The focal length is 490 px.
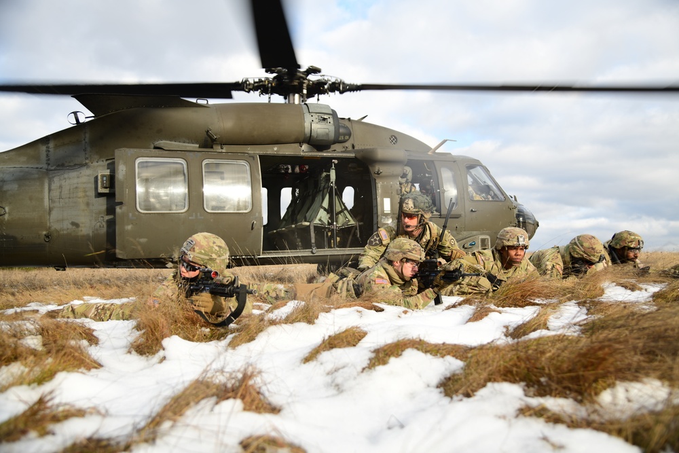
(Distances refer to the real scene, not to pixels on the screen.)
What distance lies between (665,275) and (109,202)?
280 inches

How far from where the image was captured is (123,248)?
6113 mm

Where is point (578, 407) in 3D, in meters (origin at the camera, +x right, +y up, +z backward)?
(0.88, -0.66, -1.79)

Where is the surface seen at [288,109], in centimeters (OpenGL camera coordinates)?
(-73, 170, -705)

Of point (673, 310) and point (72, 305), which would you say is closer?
point (673, 310)

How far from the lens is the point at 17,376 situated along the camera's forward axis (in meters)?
2.17

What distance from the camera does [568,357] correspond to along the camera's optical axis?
205 cm

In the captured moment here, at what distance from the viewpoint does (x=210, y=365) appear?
2.39m

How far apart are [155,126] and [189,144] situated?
1.63 feet

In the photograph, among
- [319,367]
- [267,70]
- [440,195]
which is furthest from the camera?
[440,195]

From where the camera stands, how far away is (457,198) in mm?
7879

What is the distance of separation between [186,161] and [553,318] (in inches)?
196

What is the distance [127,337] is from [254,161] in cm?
386

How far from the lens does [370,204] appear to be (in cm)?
833

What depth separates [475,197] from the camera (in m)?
8.12

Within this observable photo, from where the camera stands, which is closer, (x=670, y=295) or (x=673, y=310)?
(x=673, y=310)

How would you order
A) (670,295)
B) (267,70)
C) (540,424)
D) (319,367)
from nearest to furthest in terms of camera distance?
(540,424) < (319,367) < (670,295) < (267,70)

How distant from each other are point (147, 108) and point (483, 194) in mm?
5426

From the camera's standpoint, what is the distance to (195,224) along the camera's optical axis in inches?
253

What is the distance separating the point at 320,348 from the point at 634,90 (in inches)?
183

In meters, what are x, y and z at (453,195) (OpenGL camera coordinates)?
(1.85, 0.49, -7.86)

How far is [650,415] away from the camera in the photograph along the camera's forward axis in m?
1.59

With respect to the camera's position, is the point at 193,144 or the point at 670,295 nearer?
the point at 670,295
